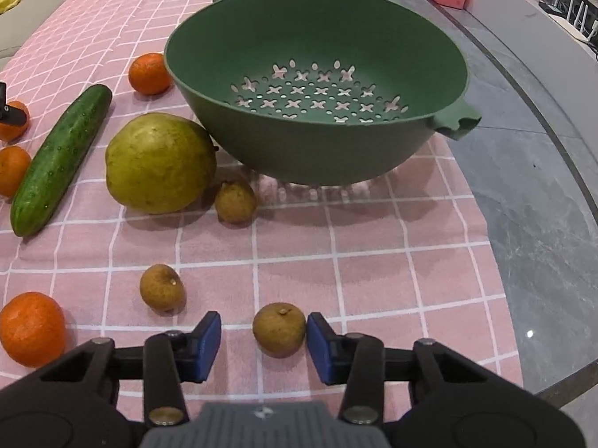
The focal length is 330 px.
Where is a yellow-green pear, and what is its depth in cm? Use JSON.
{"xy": [160, 163], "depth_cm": 16.8}
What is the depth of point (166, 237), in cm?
20.2
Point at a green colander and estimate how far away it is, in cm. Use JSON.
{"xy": [316, 80], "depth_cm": 27.5}
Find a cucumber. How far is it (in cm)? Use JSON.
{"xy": [61, 159], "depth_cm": 21.3}
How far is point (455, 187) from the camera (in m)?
0.210
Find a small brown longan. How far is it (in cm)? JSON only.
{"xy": [278, 330], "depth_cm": 15.1}
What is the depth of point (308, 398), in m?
0.153
